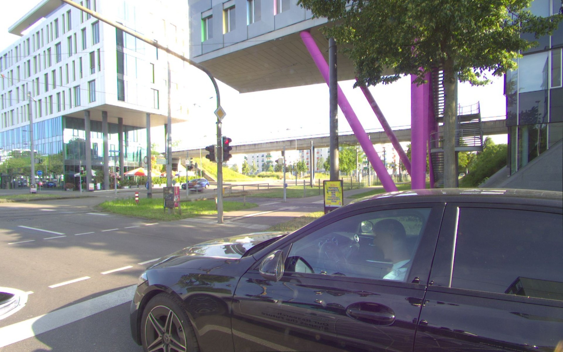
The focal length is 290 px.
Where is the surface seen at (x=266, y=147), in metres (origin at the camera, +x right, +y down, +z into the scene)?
(-2.61, -5.51, 49.46)

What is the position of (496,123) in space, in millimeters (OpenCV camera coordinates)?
(24296, -6338, 32597)

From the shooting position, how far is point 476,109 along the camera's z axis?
2487 cm

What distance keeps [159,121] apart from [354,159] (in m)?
38.4

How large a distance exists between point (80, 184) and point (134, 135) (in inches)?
561

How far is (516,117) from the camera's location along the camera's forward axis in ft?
55.5

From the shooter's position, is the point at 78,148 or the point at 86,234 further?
the point at 78,148

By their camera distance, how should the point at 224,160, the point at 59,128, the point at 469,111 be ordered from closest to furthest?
the point at 224,160 < the point at 469,111 < the point at 59,128

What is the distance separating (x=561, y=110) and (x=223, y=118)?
18343mm

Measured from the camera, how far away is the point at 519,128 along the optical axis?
719 inches

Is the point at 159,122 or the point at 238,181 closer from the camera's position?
the point at 159,122

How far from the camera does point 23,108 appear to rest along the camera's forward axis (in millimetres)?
50949

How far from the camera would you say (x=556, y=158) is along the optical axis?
559 inches

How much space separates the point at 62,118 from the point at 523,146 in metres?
55.7

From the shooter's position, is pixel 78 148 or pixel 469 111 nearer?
pixel 469 111

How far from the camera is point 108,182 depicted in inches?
1586

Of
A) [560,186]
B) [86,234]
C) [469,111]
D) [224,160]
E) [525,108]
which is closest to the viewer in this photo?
[86,234]

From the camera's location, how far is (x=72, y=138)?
143 ft

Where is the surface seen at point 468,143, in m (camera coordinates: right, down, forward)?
(13.52, -2.68, 20.90)

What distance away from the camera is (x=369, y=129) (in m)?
40.2

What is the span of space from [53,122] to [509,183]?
2211 inches

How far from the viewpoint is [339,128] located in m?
9.99

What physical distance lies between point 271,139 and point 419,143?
110ft
